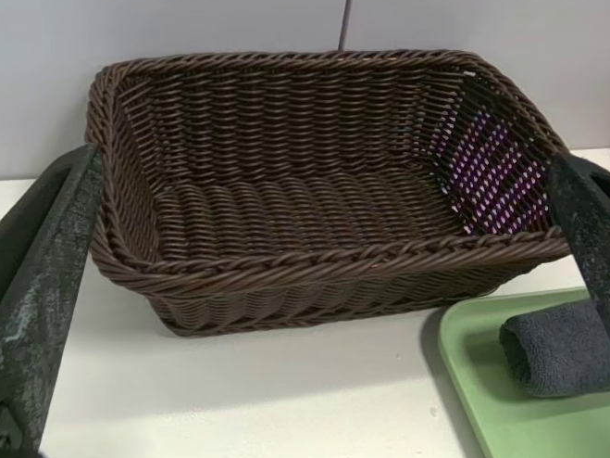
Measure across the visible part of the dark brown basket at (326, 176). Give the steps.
Real size ~ 18.9 cm
Edges: (321, 53), (334, 320)
Size in the image = sqrt((334 - 321)**2 + (320 - 53)**2) = 267 px
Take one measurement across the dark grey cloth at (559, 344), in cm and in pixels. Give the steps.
Real size ~ 4.9 cm
Edges: (550, 308), (572, 395)
Size in the image = sqrt((572 - 550)**2 + (395 - 308)**2) = 90 px
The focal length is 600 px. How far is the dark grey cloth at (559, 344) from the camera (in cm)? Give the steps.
Depth = focal length * real size / size in the image = 600 * 4.9 / 90 = 32.7 cm
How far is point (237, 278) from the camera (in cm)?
28.8
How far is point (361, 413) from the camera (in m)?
0.34
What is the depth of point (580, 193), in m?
0.11
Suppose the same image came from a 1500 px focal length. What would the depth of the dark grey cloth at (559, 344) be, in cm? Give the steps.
Depth = focal length * real size / size in the image = 1500 * 4.9 / 90 = 81.7 cm
